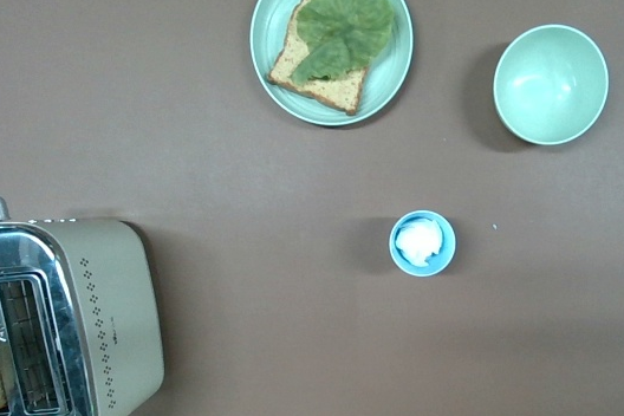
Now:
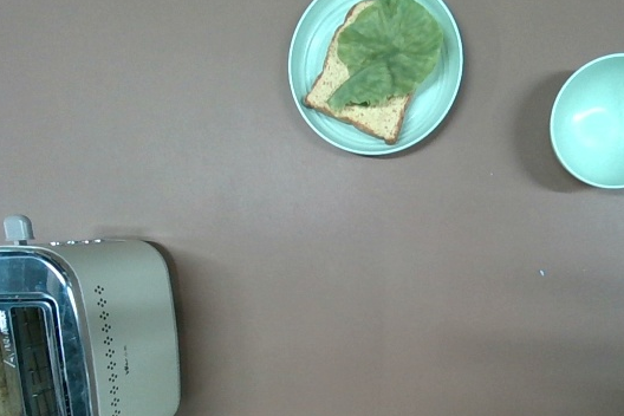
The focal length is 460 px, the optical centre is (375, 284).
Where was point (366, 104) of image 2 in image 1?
[327, 78]
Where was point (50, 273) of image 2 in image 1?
[36, 246]
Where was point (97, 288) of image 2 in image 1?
[82, 261]
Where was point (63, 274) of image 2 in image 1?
[50, 247]
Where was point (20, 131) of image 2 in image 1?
out of view
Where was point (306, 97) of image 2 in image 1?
[269, 73]
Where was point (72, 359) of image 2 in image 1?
[65, 328]
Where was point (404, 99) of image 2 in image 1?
[362, 73]
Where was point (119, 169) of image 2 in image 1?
[86, 152]
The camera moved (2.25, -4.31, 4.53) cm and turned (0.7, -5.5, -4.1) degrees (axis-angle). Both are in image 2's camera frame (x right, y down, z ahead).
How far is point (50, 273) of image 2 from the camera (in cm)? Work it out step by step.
Same point in image 1: (36, 246)
Lens distortion: small
Without the rotation = (36, 246) rotated by (-0.7, 5.5, 4.1) degrees = (103, 233)
Shift in x = 103 - 50 = 53 px
Pixels from centre = 103 - 375 = -272 px
Depth = (focal length * move right - pixels from centre * move ahead) / shift = (460 * 2.25 - (-272) * 4.53) / 53 = (1035 - (-1232.16)) / 53 = 2267.16 / 53 = 42.8 cm
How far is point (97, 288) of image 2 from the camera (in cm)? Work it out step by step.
Same point in image 1: (82, 261)
Lens distortion: small
Without the rotation = (82, 261) rotated by (-0.7, 5.5, 4.1) degrees = (143, 249)
Shift in x = 143 - 97 = 46 px
Pixels from centre = 143 - 375 = -232 px
Depth = (focal length * move right - pixels from centre * move ahead) / shift = (460 * 2.25 - (-232) * 4.53) / 46 = (1035 - (-1050.96)) / 46 = 2085.96 / 46 = 45.3 cm
